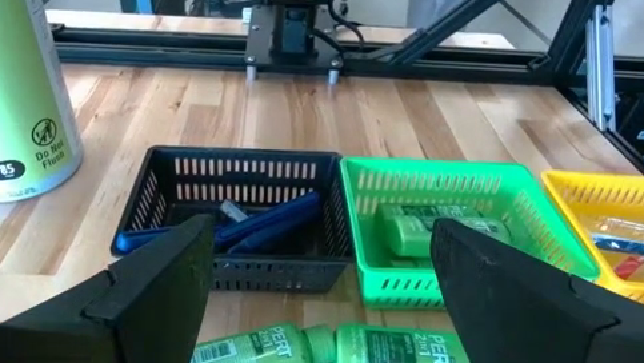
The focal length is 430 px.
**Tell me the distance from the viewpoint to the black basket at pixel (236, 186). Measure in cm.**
35.8 centimetres.

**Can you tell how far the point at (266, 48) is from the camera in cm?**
56.4 centimetres.

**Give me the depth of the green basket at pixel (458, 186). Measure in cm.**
36.6 centimetres.

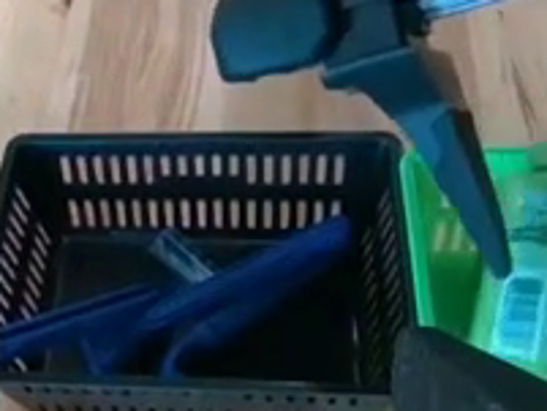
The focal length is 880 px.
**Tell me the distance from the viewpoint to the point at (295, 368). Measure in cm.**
34.9 centimetres.

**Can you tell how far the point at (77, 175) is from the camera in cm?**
36.7 centimetres.

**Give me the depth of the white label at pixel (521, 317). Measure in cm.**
29.7 centimetres.

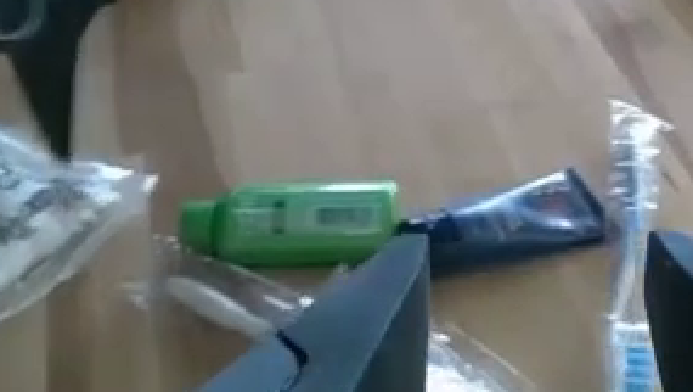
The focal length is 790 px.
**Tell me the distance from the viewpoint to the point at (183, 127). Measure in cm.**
42.9 centimetres.

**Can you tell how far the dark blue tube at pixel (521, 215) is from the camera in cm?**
35.9 centimetres.

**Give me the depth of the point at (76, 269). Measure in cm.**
37.7 centimetres.

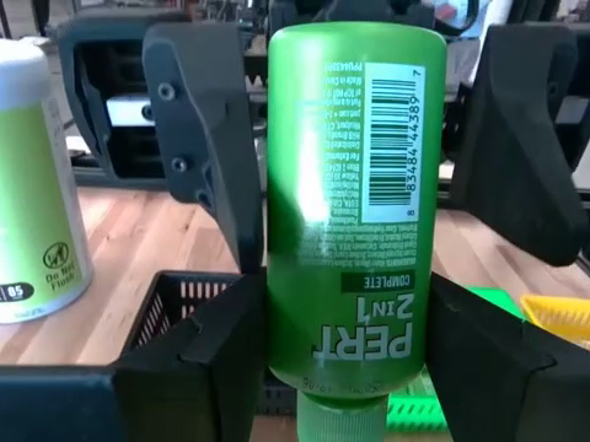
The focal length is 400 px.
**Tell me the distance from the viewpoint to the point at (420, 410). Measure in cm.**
26.4 centimetres.

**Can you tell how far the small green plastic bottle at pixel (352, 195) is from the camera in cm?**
7.8 centimetres.

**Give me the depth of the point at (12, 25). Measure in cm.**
477.5 centimetres.

